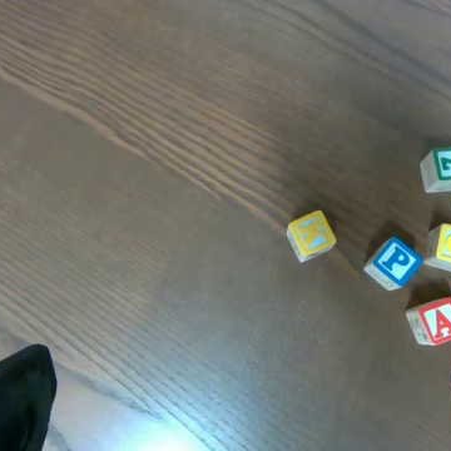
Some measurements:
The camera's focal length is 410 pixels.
Only counting the approach direction, the lone yellow block is forward of the fingertip plane by 22.2 cm.
Compared with the jaws, the lone yellow block is off to the right.
